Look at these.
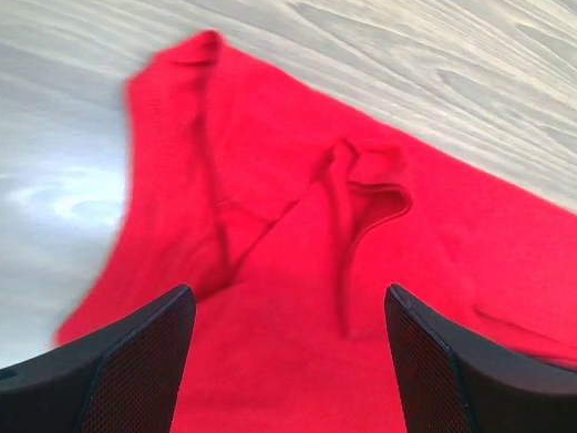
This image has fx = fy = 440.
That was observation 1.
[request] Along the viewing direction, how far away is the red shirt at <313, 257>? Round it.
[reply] approximately 29 centimeters
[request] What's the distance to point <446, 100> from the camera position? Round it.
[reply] approximately 33 centimeters
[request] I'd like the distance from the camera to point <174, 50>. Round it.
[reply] approximately 27 centimeters
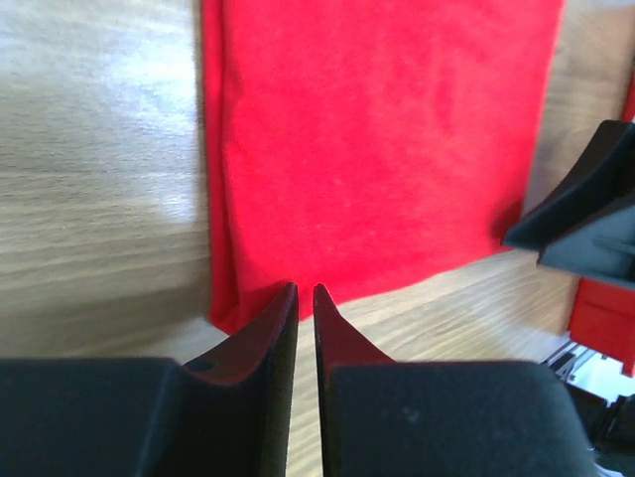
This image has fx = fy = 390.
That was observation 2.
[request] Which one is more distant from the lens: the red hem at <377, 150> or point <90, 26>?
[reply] the red hem at <377, 150>
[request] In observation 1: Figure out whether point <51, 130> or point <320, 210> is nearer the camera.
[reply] point <51, 130>
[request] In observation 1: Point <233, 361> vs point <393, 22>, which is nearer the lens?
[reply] point <233, 361>
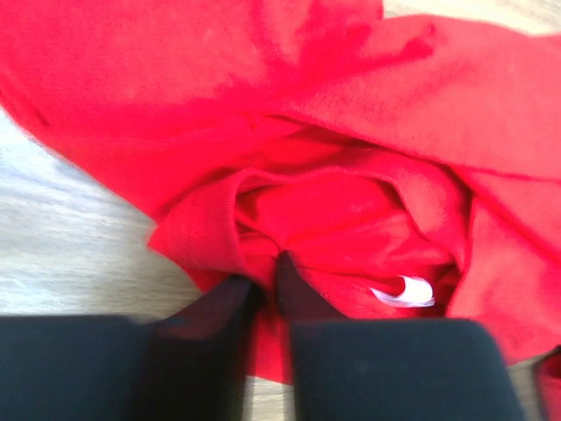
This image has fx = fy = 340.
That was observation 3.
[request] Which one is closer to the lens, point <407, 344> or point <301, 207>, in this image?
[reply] point <407, 344>
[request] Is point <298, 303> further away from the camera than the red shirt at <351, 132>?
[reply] nope
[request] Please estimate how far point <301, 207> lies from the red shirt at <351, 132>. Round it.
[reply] approximately 4 centimeters
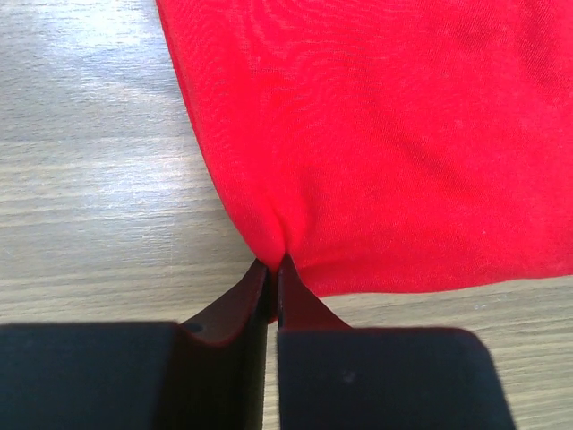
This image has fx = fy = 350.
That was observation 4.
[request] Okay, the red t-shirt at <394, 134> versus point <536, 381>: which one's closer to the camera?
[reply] the red t-shirt at <394, 134>
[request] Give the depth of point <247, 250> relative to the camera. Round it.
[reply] approximately 15 centimeters
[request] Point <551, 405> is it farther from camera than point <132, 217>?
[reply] yep
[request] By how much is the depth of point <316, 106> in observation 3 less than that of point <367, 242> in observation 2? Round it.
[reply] 6 centimeters
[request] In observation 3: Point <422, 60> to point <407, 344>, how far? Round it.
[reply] approximately 13 centimeters
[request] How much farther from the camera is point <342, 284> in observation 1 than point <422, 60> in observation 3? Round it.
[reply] 16 centimeters
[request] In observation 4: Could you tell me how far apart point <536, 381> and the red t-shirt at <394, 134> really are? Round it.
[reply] approximately 18 centimeters
